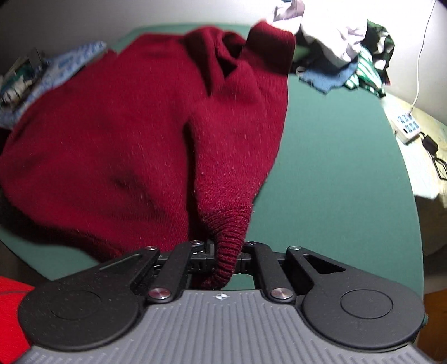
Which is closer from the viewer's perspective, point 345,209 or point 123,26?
point 345,209

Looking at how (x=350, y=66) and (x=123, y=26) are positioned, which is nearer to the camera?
(x=350, y=66)

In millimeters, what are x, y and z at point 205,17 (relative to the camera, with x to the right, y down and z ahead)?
(-62, -579, 557)

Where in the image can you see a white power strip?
[406,128]

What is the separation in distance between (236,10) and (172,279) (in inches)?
30.22

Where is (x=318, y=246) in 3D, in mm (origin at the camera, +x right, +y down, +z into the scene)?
(116, 77, 225)

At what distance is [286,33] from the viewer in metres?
0.308

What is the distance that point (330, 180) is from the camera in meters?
0.269

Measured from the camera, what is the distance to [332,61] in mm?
351

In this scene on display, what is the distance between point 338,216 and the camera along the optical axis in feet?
0.797

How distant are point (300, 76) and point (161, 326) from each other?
1.547ft

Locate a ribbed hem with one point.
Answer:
(229, 241)

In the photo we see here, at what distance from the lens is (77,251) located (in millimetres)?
184

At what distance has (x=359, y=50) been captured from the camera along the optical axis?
32.7 cm

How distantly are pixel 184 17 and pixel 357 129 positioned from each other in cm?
66.9

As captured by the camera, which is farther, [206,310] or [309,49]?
[309,49]

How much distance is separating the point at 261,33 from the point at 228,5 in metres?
0.362

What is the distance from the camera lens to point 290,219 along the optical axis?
242 millimetres

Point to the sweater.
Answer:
[98, 140]

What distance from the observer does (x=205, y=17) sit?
561mm
